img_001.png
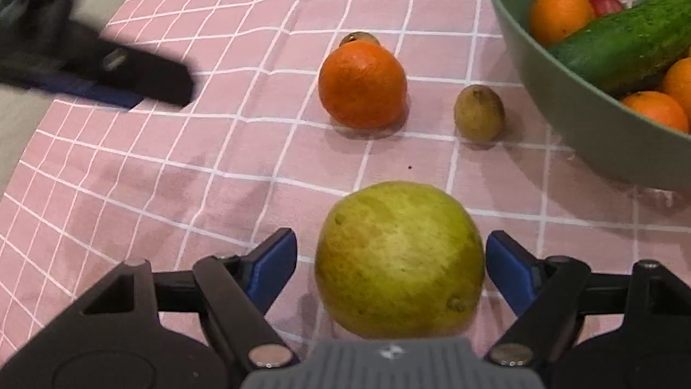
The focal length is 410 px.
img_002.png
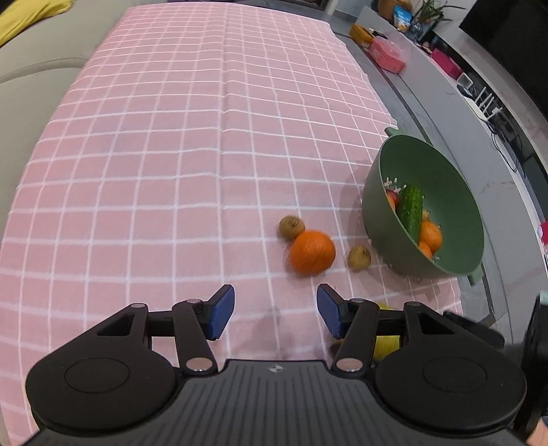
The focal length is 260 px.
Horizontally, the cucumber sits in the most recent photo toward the right.
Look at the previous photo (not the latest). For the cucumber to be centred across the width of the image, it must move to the left.
